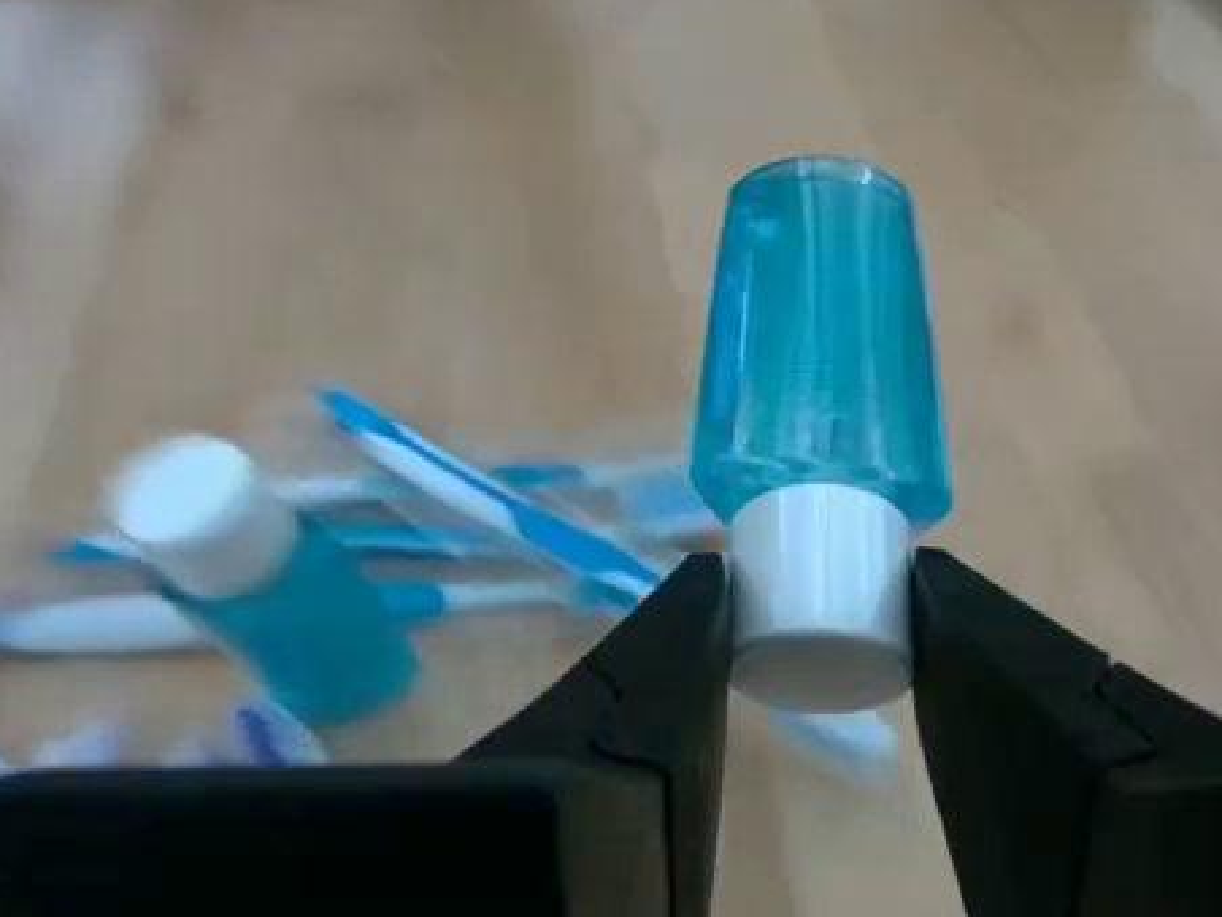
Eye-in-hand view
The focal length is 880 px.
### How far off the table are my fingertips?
approx. 4.7 inches

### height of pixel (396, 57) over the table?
approx. 0.0 inches

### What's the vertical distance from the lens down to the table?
approx. 8.6 inches

